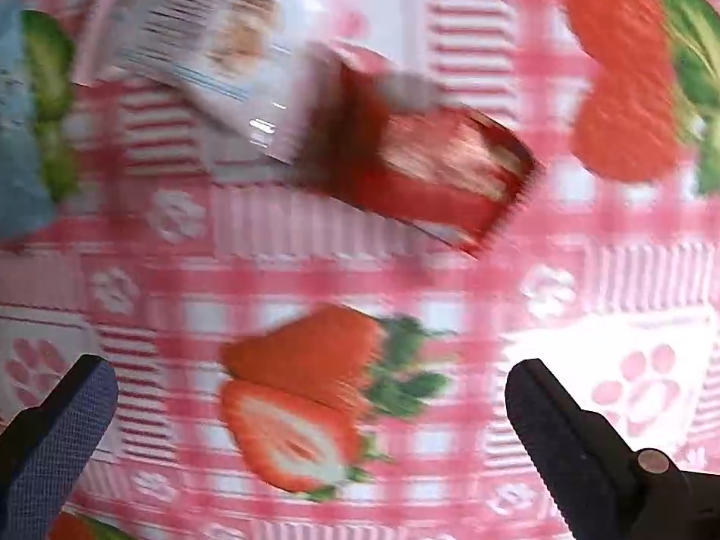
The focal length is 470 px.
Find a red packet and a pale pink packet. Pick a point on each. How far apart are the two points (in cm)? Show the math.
Red packet: pixel (402, 153), depth ~ 13.8 cm
Pale pink packet: pixel (217, 26), depth ~ 13.3 cm
Difference in the image plane ~ 6.8 cm
Depth difference = 13.8 - 13.3 = 0.5 cm
Distance = sqrt(difference in the image plane**2 + depth difference**2) = sqrt(6.8**2 + 0.5**2) = 6.8 cm
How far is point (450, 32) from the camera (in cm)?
14.1
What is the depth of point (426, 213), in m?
0.14
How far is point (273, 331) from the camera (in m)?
0.17
